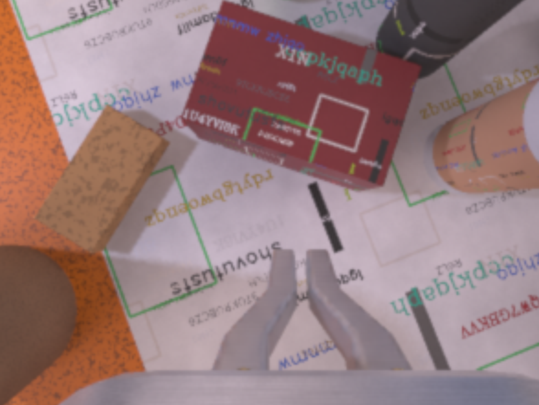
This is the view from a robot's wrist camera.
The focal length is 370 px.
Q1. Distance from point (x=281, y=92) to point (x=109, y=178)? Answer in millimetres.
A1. Roughly 128 millimeters

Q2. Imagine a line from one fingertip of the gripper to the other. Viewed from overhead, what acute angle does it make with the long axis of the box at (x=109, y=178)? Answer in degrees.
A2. Roughly 59°

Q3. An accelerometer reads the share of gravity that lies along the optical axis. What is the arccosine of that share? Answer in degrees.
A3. Roughly 1°

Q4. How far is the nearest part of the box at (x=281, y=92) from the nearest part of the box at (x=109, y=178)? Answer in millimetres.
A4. Roughly 21 millimeters

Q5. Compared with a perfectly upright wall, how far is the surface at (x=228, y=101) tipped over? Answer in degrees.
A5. Roughly 90°

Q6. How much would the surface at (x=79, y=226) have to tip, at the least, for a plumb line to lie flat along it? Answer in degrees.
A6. Roughly 90°

